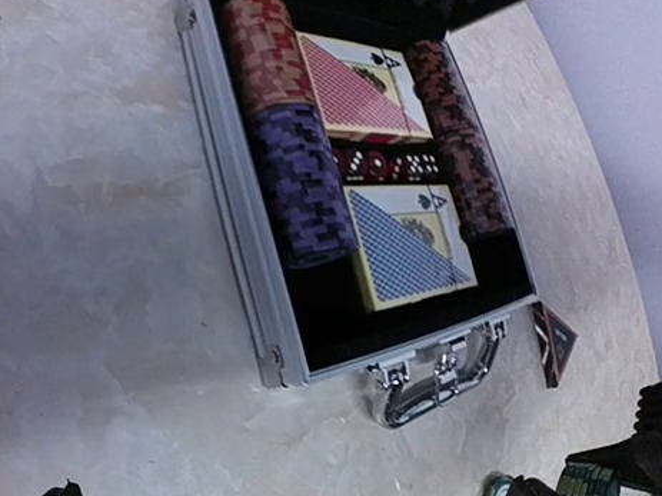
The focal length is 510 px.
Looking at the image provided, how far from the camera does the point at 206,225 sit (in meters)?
0.226

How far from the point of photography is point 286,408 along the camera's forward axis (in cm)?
22.3

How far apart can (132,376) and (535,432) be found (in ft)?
0.960

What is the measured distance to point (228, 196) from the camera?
22.8 centimetres

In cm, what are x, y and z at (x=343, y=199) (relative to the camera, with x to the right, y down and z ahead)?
(0.6, -2.2, 22.6)

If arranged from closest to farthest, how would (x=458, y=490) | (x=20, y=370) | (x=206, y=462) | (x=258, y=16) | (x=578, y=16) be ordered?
(x=20, y=370) < (x=206, y=462) < (x=258, y=16) < (x=458, y=490) < (x=578, y=16)

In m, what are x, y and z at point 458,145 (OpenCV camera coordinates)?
(0.082, -0.066, 0.313)

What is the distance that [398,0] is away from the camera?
1.025 ft

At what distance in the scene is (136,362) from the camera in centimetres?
18.8

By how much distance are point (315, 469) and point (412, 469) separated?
0.217 ft

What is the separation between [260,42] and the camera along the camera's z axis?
228 mm

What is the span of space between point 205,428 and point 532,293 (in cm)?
23.3

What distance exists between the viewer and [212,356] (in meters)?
0.209

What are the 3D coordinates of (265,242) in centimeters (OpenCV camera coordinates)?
(-2.7, -0.2, 20.6)

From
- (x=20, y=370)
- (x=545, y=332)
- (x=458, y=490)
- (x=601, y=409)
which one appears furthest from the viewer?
(x=601, y=409)

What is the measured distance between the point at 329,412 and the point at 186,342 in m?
0.080

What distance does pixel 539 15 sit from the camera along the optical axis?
0.705 meters

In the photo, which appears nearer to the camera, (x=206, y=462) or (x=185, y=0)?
(x=206, y=462)

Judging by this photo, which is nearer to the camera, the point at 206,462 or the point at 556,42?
the point at 206,462

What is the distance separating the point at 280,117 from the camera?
22.0cm

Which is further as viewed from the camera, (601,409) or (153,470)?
(601,409)

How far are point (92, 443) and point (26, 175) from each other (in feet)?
0.367

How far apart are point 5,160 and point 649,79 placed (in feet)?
2.436
